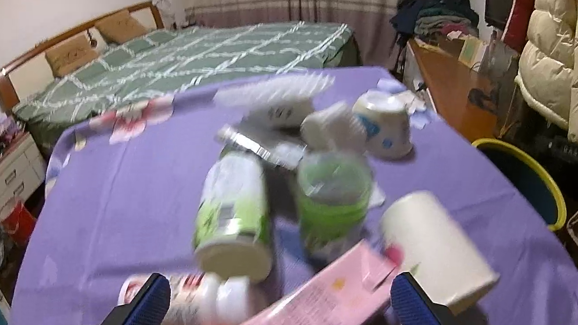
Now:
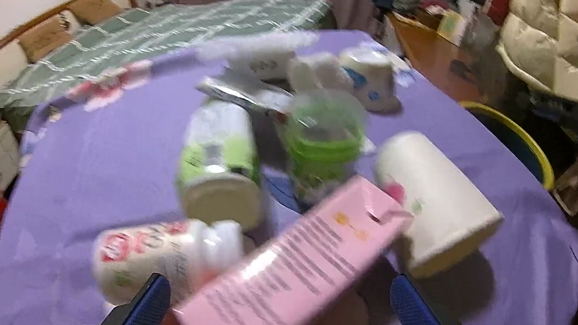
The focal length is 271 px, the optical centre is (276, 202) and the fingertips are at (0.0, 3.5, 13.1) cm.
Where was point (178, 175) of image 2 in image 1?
[193, 234]
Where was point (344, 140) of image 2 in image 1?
[350, 204]
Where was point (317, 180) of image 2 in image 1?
[323, 240]
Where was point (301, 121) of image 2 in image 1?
[309, 183]
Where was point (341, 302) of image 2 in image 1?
out of view
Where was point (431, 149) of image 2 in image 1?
[434, 210]
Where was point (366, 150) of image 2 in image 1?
[375, 203]
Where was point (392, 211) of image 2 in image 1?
[386, 278]
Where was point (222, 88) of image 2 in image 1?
[238, 140]
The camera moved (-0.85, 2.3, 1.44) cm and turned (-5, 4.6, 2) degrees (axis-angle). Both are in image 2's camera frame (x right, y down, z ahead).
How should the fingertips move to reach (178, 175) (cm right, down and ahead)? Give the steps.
Match in image 1: (193, 234)
Lens distortion: too large to triangulate
Depth by eye ≈ 15.4 cm
Right of the camera ≈ -5.9 cm
Down from the camera ≈ -1.7 cm
Offset = (right, down, depth) − fingertips = (-5.9, -1.7, 15.4) − (0.0, 3.5, 13.1) = (-5.9, -5.2, 2.3) cm
Would closing now pinch that exact spot? no
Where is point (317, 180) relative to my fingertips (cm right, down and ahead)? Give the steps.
Match in image 1: (323, 240)
Lens distortion: small
Corrected for the turn = (323, 240) rotated by (5, -4.6, -2) degrees = (301, 215)
Disparity in y = 215 − 180 = 35 px
Pixels from centre = 215 − 202 = 13 px
Depth = (focal length × move down − pixels from centre × move ahead) / disparity = (271 × 2.3 − 13 × 1.44) / 35 = (623.3 − 18.72) / 35 = 604.58 / 35 = 17.3 cm
Right of the camera = (x − centre x) × depth / focal length = (317 − 276) × 17.3 / 271 = 2.6 cm
Down from the camera = (y − centre y) × depth / focal length = (180 − 202) × 17.3 / 271 = -1.4 cm
Offset = (right, down, depth) − fingertips = (2.6, -1.4, 17.3) − (0.0, 3.5, 13.1) = (2.6, -4.9, 4.2) cm
Would closing now pinch that exact spot? no
